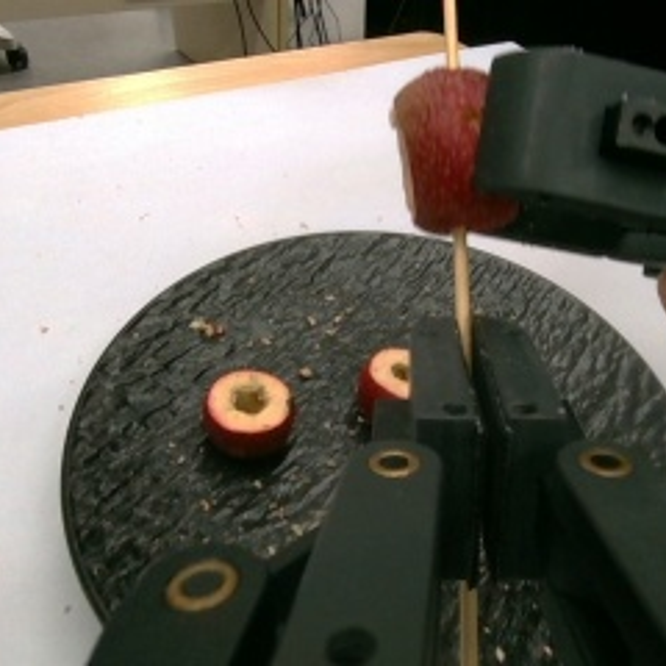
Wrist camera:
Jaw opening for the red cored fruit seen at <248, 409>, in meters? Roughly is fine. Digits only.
0.03
